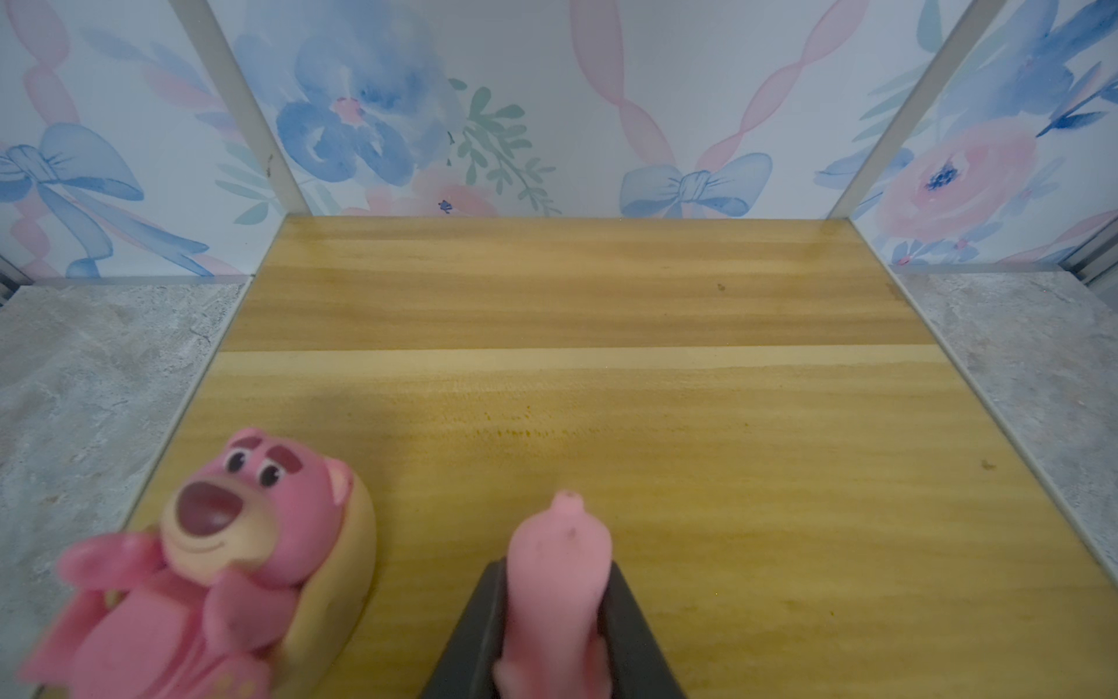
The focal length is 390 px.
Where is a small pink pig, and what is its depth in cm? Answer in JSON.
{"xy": [559, 545], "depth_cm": 8.1}
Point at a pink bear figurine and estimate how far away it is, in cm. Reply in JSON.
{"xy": [241, 545], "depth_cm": 8.0}
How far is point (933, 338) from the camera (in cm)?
16.5
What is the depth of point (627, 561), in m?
0.114
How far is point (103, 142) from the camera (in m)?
0.309
